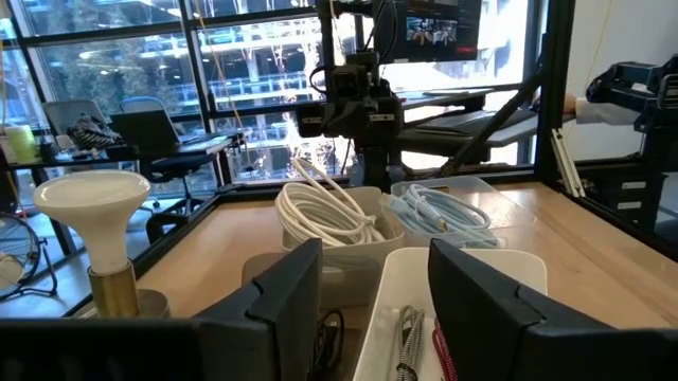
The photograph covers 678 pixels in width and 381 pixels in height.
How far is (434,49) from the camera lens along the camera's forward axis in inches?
48.59

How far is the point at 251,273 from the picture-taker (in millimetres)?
339

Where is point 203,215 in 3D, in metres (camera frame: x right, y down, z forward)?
(-0.283, 0.044, 0.701)

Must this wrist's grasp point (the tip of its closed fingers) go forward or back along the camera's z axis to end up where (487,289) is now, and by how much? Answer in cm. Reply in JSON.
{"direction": "back", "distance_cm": 3.8}

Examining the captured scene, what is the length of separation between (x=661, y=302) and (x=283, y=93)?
11.063ft

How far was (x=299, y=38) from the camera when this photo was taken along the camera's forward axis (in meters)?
3.231

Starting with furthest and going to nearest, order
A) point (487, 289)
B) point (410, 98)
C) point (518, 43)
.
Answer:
point (518, 43) → point (410, 98) → point (487, 289)

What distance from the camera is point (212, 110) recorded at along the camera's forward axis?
344.8 cm

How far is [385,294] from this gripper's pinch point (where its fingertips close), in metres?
0.209

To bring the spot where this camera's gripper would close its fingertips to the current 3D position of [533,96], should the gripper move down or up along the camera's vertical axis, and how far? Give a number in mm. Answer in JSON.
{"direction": "up", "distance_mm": 225}

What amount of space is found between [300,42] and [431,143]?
2.699m

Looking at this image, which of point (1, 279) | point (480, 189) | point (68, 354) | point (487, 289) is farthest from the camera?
point (1, 279)

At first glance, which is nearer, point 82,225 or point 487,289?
point 487,289

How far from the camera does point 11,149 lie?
198.2 centimetres

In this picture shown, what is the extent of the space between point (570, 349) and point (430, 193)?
0.464m

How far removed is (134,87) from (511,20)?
363.8 cm

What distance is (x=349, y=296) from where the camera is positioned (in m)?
0.358

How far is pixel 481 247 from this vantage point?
1.325 feet

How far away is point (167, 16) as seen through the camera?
124.13 inches

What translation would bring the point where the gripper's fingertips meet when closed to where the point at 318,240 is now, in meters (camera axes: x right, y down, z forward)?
(-0.017, -0.005, -0.006)

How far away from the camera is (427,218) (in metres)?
0.408

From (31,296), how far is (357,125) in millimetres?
2581

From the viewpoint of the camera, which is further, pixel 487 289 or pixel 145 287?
pixel 145 287

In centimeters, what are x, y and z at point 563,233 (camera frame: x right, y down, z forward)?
(32.9, 5.9, 50.6)

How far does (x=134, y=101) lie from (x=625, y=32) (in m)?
4.089

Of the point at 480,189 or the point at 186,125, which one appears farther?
the point at 186,125

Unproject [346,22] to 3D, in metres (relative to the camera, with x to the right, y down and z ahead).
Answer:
(0.019, -0.688, 1.371)
